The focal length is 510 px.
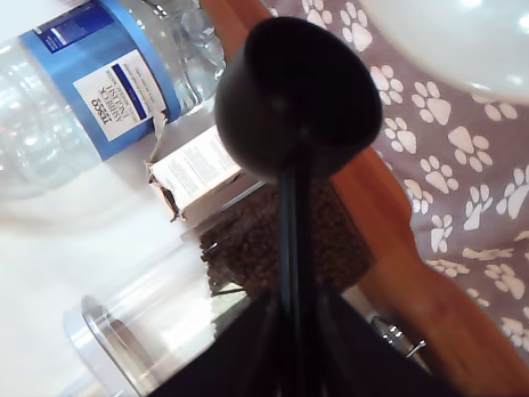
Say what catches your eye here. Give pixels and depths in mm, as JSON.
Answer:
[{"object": "small black plastic measuring spoon", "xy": [298, 112], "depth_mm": 162}]

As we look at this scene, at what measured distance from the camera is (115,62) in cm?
50.5

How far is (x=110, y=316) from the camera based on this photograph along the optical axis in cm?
50.2

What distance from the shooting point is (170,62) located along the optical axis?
1.737 feet

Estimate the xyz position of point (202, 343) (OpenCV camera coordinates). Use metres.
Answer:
(-0.062, 0.145, 0.522)

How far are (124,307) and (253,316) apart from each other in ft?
1.465

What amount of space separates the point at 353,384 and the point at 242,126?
0.260 feet

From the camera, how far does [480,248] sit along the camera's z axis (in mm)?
331

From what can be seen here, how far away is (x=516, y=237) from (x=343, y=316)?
229 mm

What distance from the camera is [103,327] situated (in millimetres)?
478

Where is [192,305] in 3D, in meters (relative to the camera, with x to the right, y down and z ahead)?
(-0.074, 0.109, 0.532)

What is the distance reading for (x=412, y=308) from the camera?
1.833 ft

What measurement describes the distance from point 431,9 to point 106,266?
52.1cm

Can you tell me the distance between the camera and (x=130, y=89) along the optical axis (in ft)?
1.696

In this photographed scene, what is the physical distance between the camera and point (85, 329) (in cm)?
46.7

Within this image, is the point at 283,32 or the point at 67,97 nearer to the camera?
the point at 283,32

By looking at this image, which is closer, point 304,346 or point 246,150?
point 304,346

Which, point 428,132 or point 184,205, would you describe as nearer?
point 428,132
